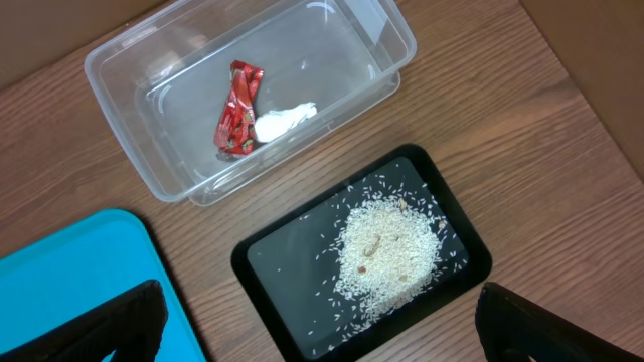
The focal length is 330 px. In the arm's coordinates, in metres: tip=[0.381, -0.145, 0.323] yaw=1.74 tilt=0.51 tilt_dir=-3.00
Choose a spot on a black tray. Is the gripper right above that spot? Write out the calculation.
Black tray: pixel (285, 262)
Going straight down, the gripper lands at: (315, 227)
Gap right in the image ≈ -0.038 m
Gap up in the image ≈ -0.046 m
Image right, in the arm's axes = (cos(yaw), sin(yaw)) = (cos(1.74), sin(1.74)) = (-0.168, 0.986)
Image up, in the arm's axes = (-sin(yaw), cos(yaw)) = (-0.986, -0.168)
Move = gap right * image right + gap up * image up = -0.038 * (-0.168, 0.986) + (-0.046) * (-0.986, -0.168) = (0.052, -0.030) m
New position = tip + move = (0.381, -0.145) + (0.052, -0.030) = (0.433, -0.175) m
Length of the move = sqrt(0.052^2 + (-0.030)^2) = 0.060 m
Lined up (within 0.02 m)? 0.060 >= 0.02, so no
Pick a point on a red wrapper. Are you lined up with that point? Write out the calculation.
Red wrapper: pixel (235, 129)
Going straight down, the gripper lands at: (315, 227)
Gap right in the image ≈ -0.099 m
Gap up in the image ≈ 0.120 m
Image right, in the arm's axes = (cos(yaw), sin(yaw)) = (cos(1.74), sin(1.74)) = (-0.168, 0.986)
Image up, in the arm's axes = (-sin(yaw), cos(yaw)) = (-0.986, -0.168)
Move = gap right * image right + gap up * image up = -0.099 * (-0.168, 0.986) + 0.120 * (-0.986, -0.168) = (-0.102, -0.118) m
New position = tip + move = (0.381, -0.145) + (-0.102, -0.118) = (0.279, -0.263) m
Length of the move = sqrt((-0.102)^2 + (-0.118)^2) = 0.156 m
Lined up (within 0.02 m)? 0.156 >= 0.02, so no
